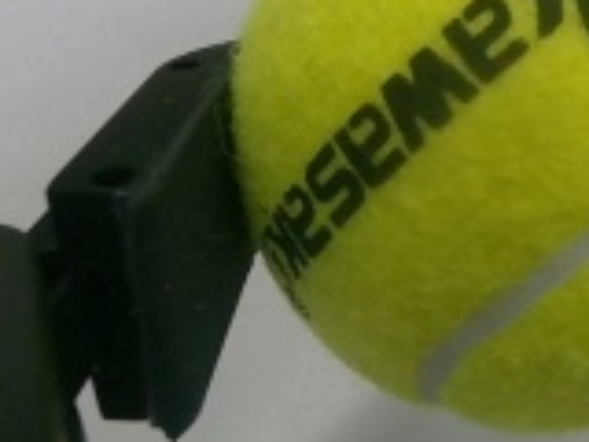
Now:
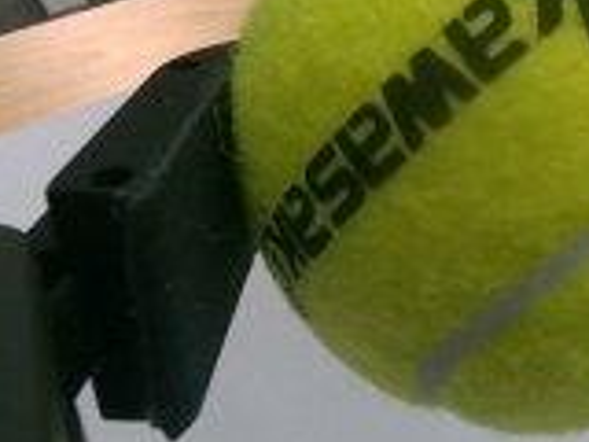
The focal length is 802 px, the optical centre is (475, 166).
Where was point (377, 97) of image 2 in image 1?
moved
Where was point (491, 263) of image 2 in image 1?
moved
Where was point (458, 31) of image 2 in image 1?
moved
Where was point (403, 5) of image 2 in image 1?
moved
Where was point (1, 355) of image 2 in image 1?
on the gripper
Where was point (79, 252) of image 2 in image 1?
on the gripper
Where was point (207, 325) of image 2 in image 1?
on the gripper
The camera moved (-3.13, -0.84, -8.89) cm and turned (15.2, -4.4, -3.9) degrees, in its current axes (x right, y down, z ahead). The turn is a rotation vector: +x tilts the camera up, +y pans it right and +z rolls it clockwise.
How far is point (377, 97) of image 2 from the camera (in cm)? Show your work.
Match in image 1: it moved, so can't triangulate
Estimated depth ≈ 7.8 cm
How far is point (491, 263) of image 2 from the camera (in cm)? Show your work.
Match in image 1: it moved, so can't triangulate
Estimated depth ≈ 7.7 cm
